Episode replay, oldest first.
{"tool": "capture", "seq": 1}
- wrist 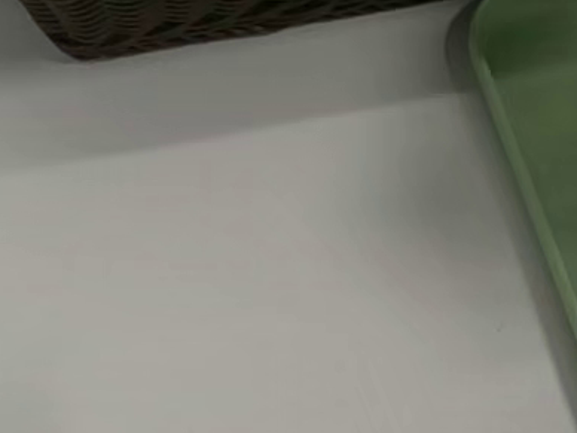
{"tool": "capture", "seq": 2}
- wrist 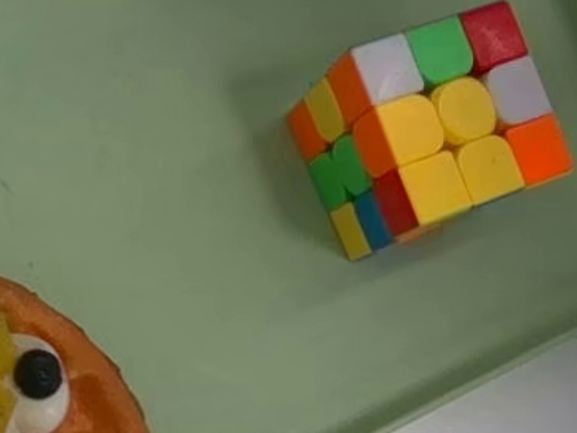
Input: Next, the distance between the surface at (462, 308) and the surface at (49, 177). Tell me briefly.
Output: roughly 14.8 centimetres
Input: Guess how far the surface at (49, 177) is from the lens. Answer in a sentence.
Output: I'd estimate 30.3 centimetres.
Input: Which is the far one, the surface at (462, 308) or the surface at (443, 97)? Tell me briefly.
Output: The surface at (462, 308).
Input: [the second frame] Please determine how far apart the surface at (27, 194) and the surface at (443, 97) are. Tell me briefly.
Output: Roughly 12.9 centimetres.
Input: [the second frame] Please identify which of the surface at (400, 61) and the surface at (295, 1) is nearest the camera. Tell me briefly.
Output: Going with the surface at (400, 61).
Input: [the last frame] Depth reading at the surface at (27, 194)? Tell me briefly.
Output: Depth: 29.9 centimetres.
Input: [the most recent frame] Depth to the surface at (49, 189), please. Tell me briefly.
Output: Approximately 30.2 centimetres.
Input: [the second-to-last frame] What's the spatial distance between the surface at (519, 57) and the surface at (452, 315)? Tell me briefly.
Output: Around 12.5 centimetres.
